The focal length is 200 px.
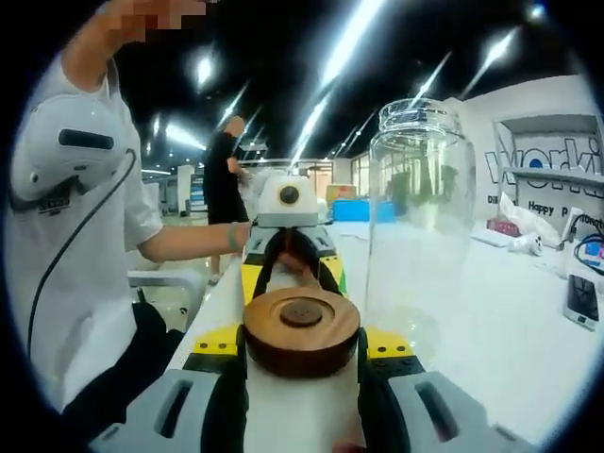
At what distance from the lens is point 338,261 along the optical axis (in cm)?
20.2

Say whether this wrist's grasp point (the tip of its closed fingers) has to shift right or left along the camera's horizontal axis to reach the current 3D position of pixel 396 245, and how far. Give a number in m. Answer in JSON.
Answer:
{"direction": "right", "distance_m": 0.043}

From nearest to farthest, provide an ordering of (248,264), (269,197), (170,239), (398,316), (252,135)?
(398,316) → (248,264) → (269,197) → (170,239) → (252,135)

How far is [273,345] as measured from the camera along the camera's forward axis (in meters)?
0.08

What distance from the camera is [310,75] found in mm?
2563

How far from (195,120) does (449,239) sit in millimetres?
5129

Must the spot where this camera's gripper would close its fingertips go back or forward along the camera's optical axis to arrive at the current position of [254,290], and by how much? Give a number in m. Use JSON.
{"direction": "forward", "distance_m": 0.034}

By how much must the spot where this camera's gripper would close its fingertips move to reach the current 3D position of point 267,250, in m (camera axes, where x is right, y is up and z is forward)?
(-0.057, 0.034, 0.096)

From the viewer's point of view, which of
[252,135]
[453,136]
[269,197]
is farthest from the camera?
[252,135]

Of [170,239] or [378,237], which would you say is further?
[170,239]

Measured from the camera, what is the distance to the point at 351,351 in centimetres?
9.1

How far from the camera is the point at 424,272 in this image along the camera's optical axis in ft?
0.35

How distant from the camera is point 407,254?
11.2 cm

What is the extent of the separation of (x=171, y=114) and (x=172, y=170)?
2.12 metres

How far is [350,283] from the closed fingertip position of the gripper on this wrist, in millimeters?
119

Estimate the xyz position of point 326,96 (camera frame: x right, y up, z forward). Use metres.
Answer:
(0.334, 2.593, 3.225)

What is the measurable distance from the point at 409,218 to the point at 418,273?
3.4 cm

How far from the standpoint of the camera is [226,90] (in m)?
2.77

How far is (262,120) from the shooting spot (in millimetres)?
4139

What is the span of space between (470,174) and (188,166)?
6234mm

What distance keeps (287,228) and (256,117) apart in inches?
184.48

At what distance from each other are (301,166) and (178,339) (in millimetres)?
5633

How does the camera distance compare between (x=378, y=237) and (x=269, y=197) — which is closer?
(x=378, y=237)

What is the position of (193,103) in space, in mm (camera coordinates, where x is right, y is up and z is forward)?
(-2281, 2562, 2920)

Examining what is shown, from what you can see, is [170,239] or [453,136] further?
[170,239]

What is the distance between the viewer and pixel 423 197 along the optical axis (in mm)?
101

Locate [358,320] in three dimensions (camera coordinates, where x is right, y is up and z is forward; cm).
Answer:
(2.6, -4.7, 9.8)
